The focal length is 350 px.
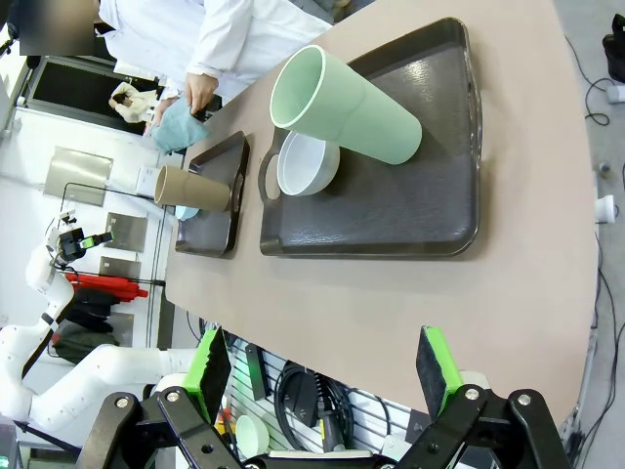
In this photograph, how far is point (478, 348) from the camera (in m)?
0.30

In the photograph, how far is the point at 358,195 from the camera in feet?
1.48

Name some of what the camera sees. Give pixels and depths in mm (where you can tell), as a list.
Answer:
- pale green tumbler (352, 98): 303 mm
- pale grey-white bowl (308, 164)

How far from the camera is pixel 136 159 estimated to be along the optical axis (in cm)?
389.3

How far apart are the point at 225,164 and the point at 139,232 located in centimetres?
369.1

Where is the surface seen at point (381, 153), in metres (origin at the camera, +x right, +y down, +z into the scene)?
(0.071, -0.097, 0.377)

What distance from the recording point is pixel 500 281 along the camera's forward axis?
0.30 m

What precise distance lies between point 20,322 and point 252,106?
13.362 ft

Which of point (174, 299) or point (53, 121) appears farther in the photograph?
point (53, 121)

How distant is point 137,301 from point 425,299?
4.32m

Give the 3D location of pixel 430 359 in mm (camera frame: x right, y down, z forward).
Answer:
(41, 42, 118)

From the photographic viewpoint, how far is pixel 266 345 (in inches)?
22.88

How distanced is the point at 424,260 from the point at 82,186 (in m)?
4.28

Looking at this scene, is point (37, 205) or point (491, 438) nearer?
point (491, 438)

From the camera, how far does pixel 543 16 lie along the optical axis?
0.27 meters

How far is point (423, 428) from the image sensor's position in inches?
18.17

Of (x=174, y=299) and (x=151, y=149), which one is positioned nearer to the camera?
(x=174, y=299)

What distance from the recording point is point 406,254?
1.207 feet
